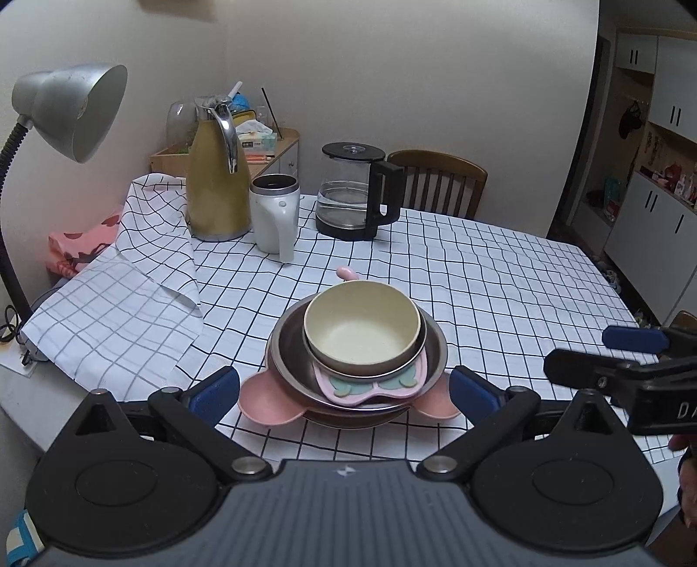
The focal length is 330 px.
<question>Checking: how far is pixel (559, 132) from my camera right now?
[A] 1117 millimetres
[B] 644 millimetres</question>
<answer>A</answer>
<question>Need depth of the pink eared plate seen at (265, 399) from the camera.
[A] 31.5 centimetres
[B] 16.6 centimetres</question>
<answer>A</answer>
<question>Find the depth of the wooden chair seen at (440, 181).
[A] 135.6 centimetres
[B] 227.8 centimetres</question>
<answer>A</answer>
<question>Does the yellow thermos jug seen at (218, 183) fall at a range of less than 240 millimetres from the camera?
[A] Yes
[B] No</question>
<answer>B</answer>
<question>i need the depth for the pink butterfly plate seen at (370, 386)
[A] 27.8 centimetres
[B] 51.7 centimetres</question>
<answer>A</answer>
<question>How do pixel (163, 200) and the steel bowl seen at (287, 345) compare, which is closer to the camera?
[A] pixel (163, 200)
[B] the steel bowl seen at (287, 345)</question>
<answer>B</answer>
